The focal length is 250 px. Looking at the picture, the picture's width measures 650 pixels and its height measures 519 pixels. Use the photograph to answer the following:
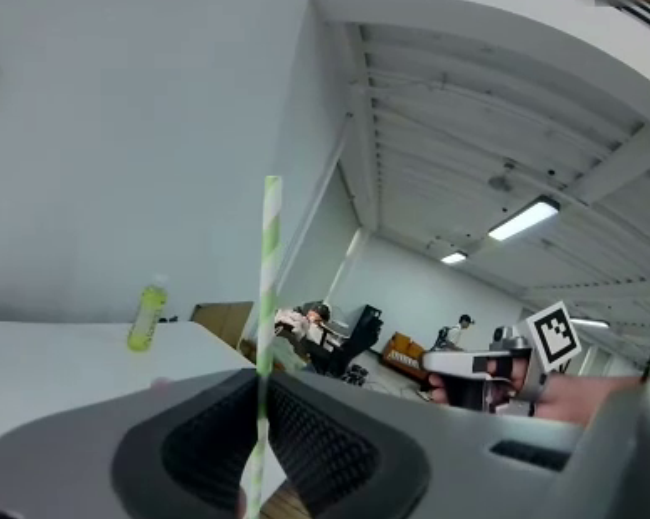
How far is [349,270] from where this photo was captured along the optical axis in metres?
5.602

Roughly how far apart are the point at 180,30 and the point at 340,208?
316.9cm

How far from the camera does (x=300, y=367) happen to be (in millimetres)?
1494

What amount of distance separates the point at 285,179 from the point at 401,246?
4.628 m

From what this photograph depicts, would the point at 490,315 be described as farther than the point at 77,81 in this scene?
Yes

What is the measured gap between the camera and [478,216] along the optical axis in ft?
10.978

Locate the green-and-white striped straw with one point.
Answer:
(270,298)

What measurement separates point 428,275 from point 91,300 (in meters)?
5.887

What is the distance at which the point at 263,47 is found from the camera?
0.812 m

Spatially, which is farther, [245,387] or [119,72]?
[119,72]

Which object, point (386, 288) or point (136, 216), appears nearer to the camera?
point (136, 216)

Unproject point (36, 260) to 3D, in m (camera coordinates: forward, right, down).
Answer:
(0.358, -0.681, 0.007)

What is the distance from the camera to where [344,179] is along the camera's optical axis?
3.275 metres

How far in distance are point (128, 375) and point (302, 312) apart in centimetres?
419.5

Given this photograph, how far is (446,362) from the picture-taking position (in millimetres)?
282

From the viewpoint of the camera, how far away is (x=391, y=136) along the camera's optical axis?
2.469 metres

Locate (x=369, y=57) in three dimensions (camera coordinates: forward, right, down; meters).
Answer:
(1.553, 0.387, -1.423)

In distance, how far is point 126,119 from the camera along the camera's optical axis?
46.5 cm
